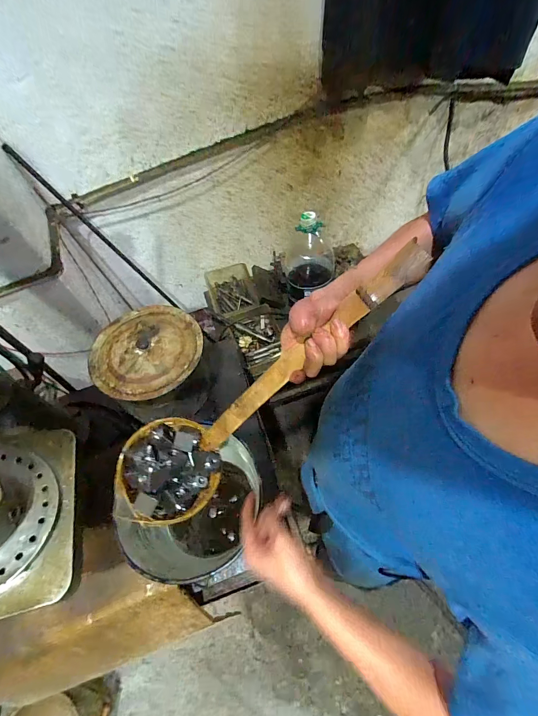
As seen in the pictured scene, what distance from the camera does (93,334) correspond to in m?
1.193

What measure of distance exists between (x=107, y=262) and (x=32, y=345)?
40.4cm

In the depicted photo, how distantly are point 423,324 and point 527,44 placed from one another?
1398 mm

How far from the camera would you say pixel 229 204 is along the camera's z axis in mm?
1289

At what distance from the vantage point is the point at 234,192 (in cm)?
125.9

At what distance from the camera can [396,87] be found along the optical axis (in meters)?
1.169

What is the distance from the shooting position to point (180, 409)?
2.655ft

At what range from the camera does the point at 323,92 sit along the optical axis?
3.678 ft

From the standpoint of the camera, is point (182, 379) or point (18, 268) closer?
point (182, 379)

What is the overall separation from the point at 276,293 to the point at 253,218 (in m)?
0.344

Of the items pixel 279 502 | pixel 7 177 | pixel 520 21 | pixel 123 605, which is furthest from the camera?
pixel 520 21

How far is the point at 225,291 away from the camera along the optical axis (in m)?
1.342

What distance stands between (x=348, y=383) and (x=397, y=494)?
0.478 feet

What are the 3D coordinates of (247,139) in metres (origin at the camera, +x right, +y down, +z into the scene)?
(-0.068, -0.718, 1.122)

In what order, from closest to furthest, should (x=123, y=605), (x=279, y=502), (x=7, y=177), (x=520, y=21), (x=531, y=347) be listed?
(x=531, y=347)
(x=279, y=502)
(x=123, y=605)
(x=7, y=177)
(x=520, y=21)

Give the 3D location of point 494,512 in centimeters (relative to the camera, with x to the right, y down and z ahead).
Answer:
(14.1, 9.8, 19.0)

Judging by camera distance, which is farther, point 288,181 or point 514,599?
point 288,181

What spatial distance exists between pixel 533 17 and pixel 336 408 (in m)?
1.367

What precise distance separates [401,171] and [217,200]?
807 mm

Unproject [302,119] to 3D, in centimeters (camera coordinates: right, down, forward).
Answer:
(11.7, -79.9, 114.3)

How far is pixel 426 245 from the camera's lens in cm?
40.3

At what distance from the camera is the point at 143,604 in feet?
1.865

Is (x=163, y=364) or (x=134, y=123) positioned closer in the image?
(x=163, y=364)
